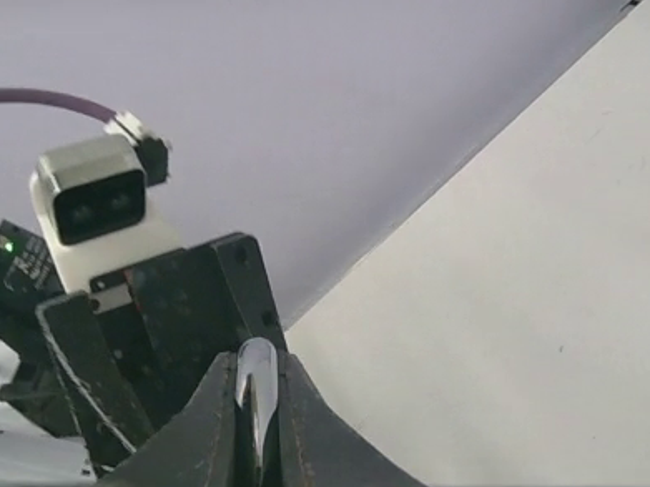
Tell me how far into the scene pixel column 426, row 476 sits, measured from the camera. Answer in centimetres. Maybe 58.6cm.
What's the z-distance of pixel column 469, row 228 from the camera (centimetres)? It's 75.2cm away.
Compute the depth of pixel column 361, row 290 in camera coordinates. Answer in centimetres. I'd say 80.1cm.
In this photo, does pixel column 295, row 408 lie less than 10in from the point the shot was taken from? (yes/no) yes
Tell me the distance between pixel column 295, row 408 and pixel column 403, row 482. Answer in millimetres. Somewhere around 31mm.
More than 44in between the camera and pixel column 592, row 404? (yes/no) no
